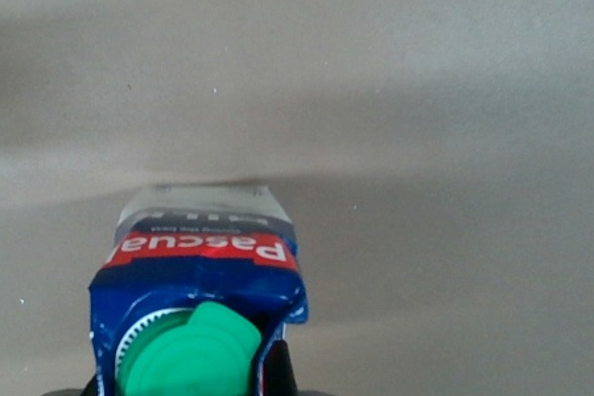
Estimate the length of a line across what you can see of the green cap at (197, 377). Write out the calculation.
Physical size ≈ 3.0 cm
Opposite edges: (116, 381), (250, 376)
Apparent size = √((250 − 116)² + (381 − 376)²) = 134 px
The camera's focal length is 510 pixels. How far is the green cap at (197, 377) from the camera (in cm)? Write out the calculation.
Distance = focal length × physical size ÷ apparent size = 510 × 3.0 ÷ 134 = 11.4 cm
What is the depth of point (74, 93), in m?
0.30
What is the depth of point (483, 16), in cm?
29.2
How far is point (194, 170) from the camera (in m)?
0.31
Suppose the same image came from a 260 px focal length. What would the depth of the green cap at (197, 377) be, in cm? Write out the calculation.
Distance = focal length × physical size ÷ apparent size = 260 × 3.0 ÷ 134 = 5.8 cm
